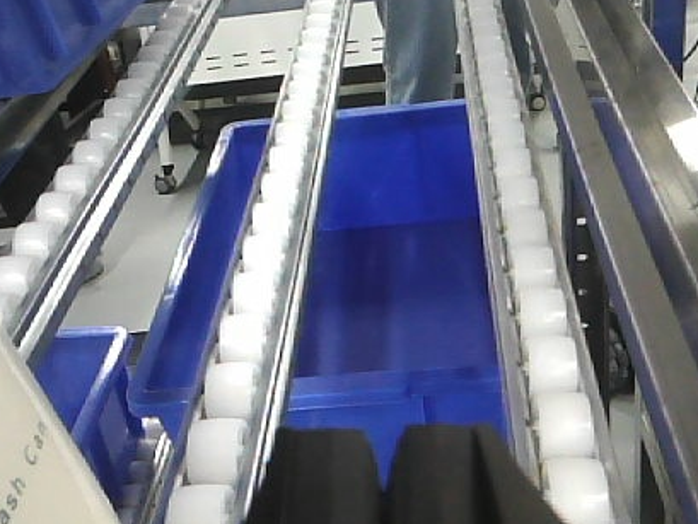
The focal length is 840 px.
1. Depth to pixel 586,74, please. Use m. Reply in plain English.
That's 0.60 metres.
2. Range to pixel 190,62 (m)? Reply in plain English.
It's 0.81 metres away.
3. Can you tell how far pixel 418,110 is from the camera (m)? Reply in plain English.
I'd say 0.99 metres.
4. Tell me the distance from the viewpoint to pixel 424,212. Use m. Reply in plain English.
I'd say 1.06 metres.
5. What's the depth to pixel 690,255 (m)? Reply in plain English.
Depth: 0.38 metres.
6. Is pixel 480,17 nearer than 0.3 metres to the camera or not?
no
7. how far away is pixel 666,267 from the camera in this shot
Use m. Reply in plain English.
I'd estimate 0.41 metres.
